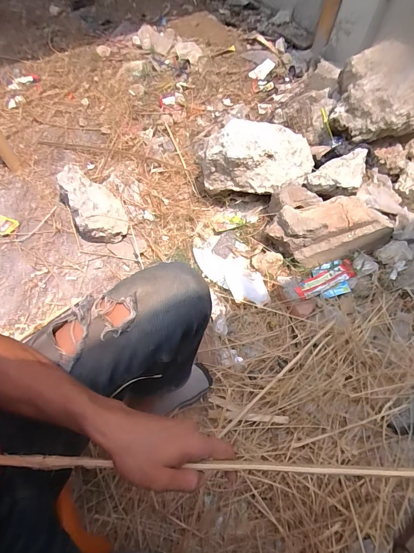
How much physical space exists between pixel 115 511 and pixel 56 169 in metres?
1.124

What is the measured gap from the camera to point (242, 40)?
1624 mm

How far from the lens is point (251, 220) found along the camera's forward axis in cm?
108.6

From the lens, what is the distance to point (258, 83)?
1.465m

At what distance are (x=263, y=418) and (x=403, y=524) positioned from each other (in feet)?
1.169

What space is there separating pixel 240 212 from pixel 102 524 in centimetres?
95.0

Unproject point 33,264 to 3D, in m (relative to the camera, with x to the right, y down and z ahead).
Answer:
(-0.553, -0.035, 1.008)

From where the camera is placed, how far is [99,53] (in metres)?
1.528

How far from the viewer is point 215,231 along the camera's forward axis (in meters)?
1.076

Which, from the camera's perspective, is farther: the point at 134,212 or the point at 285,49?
the point at 285,49

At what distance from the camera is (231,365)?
2.701 ft

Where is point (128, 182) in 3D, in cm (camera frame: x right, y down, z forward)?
(-28.7, -34.3, 117.8)

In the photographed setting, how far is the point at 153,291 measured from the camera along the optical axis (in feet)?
1.257

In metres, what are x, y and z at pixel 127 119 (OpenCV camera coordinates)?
(-0.328, -0.642, 1.332)

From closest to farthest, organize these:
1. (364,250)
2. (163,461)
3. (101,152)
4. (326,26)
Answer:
1. (163,461)
2. (364,250)
3. (101,152)
4. (326,26)

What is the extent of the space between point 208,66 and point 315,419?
1586 mm

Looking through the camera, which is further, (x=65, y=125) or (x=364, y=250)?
(x=65, y=125)

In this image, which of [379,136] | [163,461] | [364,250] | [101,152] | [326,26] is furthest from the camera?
[326,26]

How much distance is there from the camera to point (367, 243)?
943 mm

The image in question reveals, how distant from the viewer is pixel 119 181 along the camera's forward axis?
3.832 ft

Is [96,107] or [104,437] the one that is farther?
[96,107]

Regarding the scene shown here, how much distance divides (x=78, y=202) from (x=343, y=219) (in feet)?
2.681

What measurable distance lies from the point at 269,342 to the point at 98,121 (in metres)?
1.128
